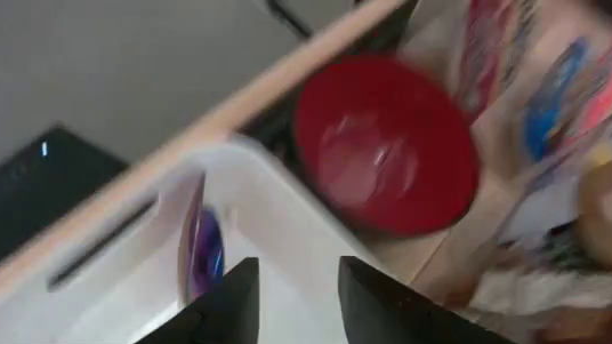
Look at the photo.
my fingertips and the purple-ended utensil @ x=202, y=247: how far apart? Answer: 3.4 in
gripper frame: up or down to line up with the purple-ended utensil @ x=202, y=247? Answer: down
